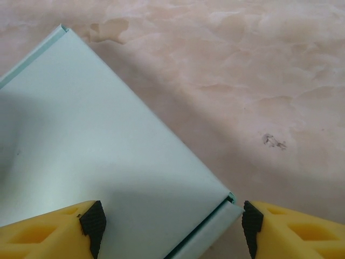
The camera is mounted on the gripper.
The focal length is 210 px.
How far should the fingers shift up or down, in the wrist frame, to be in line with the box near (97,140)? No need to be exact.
2 centimetres up
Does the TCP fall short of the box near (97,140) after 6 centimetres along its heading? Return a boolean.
False
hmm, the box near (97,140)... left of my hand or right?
Left
